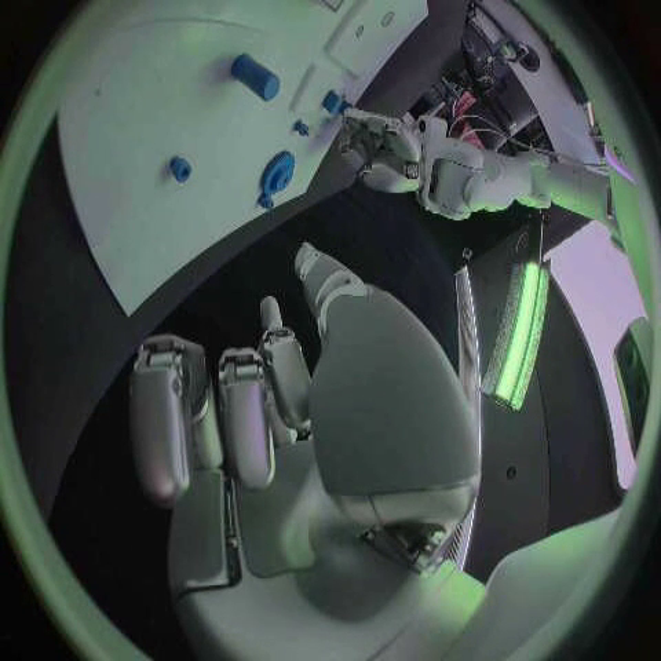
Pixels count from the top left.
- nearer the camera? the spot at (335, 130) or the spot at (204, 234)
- The spot at (204, 234)
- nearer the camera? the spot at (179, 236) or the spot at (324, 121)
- The spot at (179, 236)
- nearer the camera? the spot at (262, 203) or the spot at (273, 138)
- The spot at (273, 138)
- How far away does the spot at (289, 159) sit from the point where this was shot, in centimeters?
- 22.5 centimetres
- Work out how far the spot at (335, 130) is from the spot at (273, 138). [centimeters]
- 16.4 centimetres
